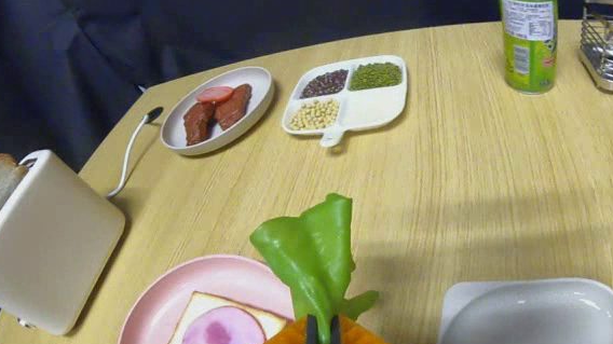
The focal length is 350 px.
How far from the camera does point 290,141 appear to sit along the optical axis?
450 mm

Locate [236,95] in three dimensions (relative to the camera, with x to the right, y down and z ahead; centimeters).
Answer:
(-11.4, -14.2, 55.6)

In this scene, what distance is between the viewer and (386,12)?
2.026 ft

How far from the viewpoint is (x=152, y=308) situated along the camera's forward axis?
0.298 metres

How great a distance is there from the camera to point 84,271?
0.370 metres

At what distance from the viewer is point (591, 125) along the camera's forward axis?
0.273m

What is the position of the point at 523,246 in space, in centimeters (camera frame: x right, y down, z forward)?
(17.1, 6.7, 23.6)

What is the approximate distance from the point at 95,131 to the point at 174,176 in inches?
28.80

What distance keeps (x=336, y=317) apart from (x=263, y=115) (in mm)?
427

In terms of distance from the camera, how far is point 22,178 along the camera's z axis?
0.319m

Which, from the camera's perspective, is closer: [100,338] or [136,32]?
[100,338]

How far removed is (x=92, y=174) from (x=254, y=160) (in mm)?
410

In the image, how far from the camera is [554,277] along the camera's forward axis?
0.207 metres

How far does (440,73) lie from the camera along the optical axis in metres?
0.426

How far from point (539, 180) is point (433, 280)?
14.1 centimetres

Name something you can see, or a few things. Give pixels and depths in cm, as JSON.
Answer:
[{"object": "grey oval dish", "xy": [261, 88], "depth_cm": 55.8}, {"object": "table", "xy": [541, 183], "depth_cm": 26.4}, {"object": "silver bottle", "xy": [528, 19], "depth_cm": 26.8}, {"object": "leafy greens", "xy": [315, 259], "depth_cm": 14.8}, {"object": "pink plate", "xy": [148, 334], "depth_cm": 28.4}, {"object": "white divided tray", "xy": [379, 110], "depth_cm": 40.4}]

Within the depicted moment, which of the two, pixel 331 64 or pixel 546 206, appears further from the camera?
pixel 331 64

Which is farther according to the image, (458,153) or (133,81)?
(133,81)
